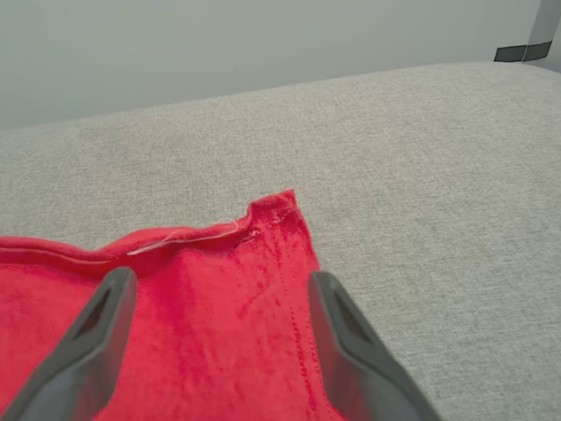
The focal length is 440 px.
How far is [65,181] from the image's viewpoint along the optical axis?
264mm

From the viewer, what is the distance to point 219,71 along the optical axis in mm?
560

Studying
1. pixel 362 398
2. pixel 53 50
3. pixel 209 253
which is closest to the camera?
pixel 362 398

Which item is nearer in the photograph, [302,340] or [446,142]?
[302,340]

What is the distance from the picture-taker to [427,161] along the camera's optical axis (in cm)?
27.4

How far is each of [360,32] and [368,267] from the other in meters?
0.426

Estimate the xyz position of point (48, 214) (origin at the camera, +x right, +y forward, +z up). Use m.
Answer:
(-0.136, 0.236, -0.001)

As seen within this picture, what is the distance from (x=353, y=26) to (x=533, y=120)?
29.2 centimetres

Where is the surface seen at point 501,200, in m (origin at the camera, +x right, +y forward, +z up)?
(0.112, 0.245, 0.004)

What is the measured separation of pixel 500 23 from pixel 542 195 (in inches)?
15.99

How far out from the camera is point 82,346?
74mm

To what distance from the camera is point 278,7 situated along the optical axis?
522 millimetres

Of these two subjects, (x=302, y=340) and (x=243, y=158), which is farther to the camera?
(x=243, y=158)

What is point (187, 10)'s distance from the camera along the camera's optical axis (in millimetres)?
509

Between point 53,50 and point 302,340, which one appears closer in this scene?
point 302,340

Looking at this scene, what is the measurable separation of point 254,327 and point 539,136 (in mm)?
230

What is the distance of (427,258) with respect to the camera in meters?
0.210

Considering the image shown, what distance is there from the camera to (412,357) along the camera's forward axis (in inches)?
6.69

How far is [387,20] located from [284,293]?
18.25 inches

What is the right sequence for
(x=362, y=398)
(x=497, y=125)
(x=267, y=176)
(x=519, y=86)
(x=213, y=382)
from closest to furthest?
(x=362, y=398) < (x=213, y=382) < (x=267, y=176) < (x=497, y=125) < (x=519, y=86)

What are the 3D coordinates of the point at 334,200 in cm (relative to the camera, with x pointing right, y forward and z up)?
(2.8, 24.2, 0.5)

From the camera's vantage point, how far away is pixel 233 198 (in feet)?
0.805

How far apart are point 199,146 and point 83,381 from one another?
0.240 meters
